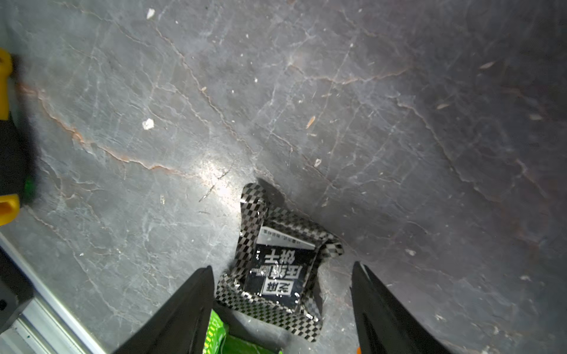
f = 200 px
1. I want to know how far the point at column 269, row 199 is from the camera. [inches]
around 4.7 inches
2. Tell me whether the point at column 332, row 338 is closer to the camera than the point at column 343, row 62. (yes/no)
no
3. Depth check: is the point at column 250, row 327 in front of the point at column 277, row 235 from the camera's point of view? (yes/no)
no
4. Estimate the distance that separates the point at column 332, row 338 and the point at column 250, row 327. [inches]
around 2.1 inches
